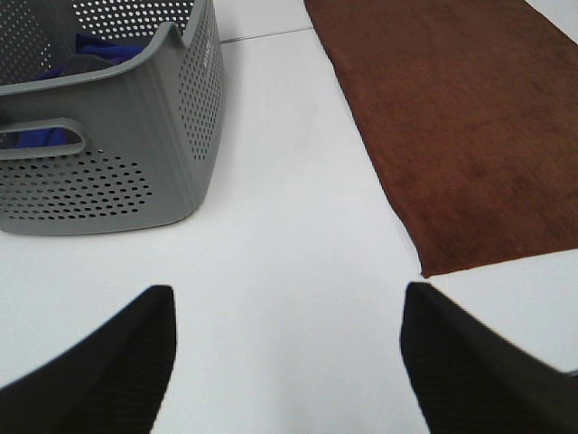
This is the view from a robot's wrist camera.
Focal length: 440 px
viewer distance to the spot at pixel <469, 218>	44 centimetres
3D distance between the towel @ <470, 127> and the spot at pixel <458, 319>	48 centimetres
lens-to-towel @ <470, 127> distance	53 centimetres
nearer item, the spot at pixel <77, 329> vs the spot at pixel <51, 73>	The spot at pixel <77, 329>
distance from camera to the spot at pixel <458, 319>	10 centimetres
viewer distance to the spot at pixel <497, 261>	41 centimetres
